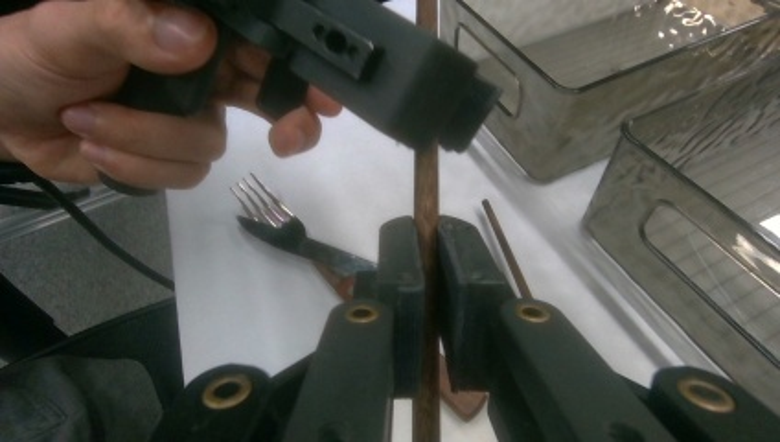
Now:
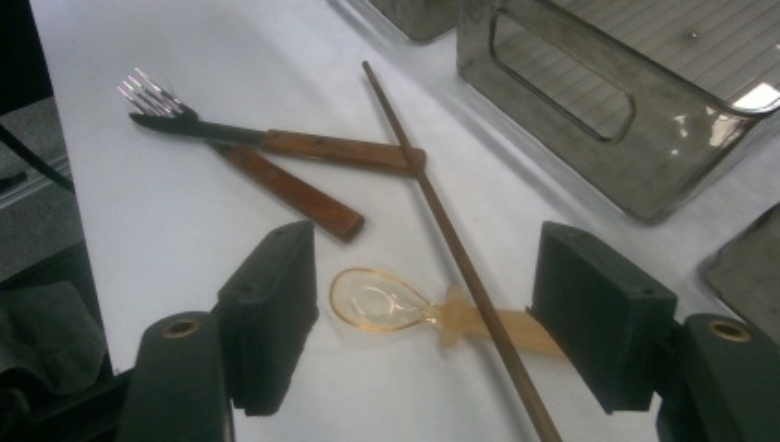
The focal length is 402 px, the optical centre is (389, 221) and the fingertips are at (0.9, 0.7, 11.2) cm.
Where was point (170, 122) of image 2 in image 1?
[277, 233]
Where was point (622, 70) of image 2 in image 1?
out of view
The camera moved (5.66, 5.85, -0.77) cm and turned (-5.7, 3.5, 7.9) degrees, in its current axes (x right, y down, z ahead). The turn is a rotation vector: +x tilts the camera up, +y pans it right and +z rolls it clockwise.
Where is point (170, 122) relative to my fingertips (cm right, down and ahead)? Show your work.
In image 1: (277, 233)
Lens distortion: small
Without the rotation = (277, 233) rotated by (5.7, -3.5, -7.9) degrees = (250, 210)
Shift in y = 210 - 122 = 88 px
Pixels from centre = 210 - 221 = -11 px
Depth = (focal length · move down - pixels from centre · move ahead) / shift = (402 · 5.85 - (-11) · (-0.77)) / 88 = (2351.7 - 8.47) / 88 = 2343.23 / 88 = 26.6 cm
Right of the camera ≈ -14.7 cm
Down from the camera ≈ -6.6 cm
Offset = (right, down, depth) - fingertips = (-14.7, -6.6, 26.6) - (0.9, 0.7, 11.2) = (-15.6, -7.3, 15.4) cm
Would the fingertips close on that exact spot? no
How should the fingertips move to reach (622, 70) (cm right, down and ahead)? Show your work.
In image 1: out of view, so can't triangulate
Depth ≈ 15.2 cm
Right of the camera = (x - centre x) · depth / focal length = (622 - 389) · 15.2 / 402 = 8.8 cm
Down from the camera = (y - centre y) · depth / focal length = (70 - 221) · 15.2 / 402 = -5.7 cm
Offset = (right, down, depth) - fingertips = (8.8, -5.7, 15.2) - (0.9, 0.7, 11.2) = (7.9, -6.4, 4.0) cm
Would the fingertips close on that exact spot? no
